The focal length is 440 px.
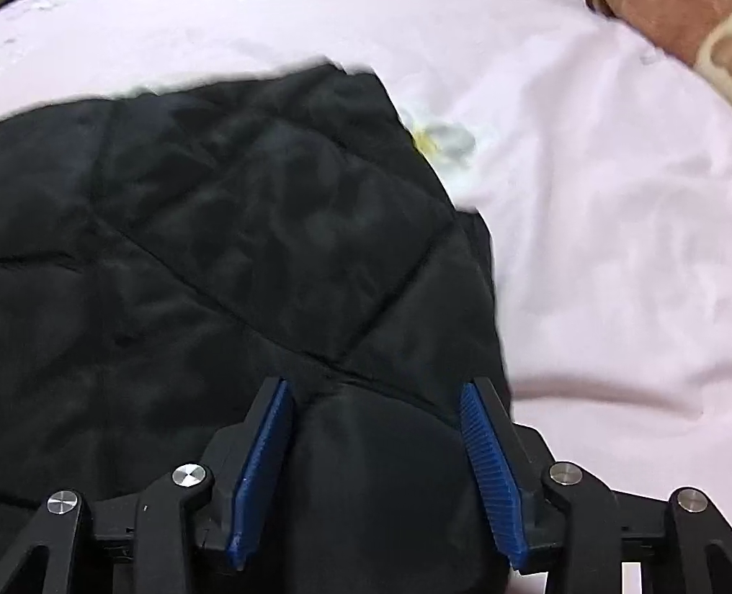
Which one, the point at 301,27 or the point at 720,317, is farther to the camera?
the point at 301,27

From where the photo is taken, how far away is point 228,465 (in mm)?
82

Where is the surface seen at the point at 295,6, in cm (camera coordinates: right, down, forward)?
(-9.2, -37.3, 47.9)

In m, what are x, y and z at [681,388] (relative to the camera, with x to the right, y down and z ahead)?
(0.170, 0.051, 0.193)

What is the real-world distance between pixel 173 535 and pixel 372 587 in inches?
1.99

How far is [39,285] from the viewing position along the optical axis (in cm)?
13.0

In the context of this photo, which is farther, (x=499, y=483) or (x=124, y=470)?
(x=124, y=470)

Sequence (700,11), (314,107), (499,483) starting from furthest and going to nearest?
1. (700,11)
2. (314,107)
3. (499,483)

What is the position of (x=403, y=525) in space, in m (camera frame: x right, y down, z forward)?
(0.009, 0.056, 0.098)

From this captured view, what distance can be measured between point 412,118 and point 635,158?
0.604ft

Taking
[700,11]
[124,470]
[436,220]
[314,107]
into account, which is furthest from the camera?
[700,11]

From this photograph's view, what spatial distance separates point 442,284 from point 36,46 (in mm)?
777

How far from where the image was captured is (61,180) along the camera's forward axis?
0.485 feet

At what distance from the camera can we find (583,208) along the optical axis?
0.862 ft

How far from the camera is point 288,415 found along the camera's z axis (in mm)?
114

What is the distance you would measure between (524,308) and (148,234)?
0.179 metres

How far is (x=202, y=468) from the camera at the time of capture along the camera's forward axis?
0.253 feet

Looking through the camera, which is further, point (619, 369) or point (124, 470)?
point (619, 369)

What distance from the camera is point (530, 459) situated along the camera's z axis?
0.083m

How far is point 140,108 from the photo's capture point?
0.176 m

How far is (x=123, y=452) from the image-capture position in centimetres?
11.5

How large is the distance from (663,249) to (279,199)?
0.244 meters

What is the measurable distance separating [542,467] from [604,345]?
0.510 ft
